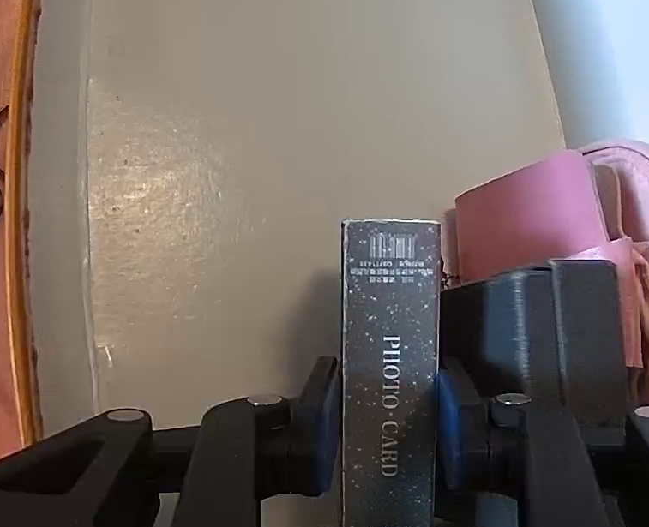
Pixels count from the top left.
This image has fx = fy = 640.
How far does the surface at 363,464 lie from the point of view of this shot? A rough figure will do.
Its depth is about 138 mm.
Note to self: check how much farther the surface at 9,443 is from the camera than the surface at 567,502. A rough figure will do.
Approximately 124 mm.
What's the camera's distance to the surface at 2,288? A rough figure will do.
I'd estimate 207 mm.
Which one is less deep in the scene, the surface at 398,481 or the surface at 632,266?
The surface at 398,481, it seems.
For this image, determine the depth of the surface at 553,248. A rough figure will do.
Estimated at 193 mm.
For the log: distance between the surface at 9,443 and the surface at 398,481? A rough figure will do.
~137 mm
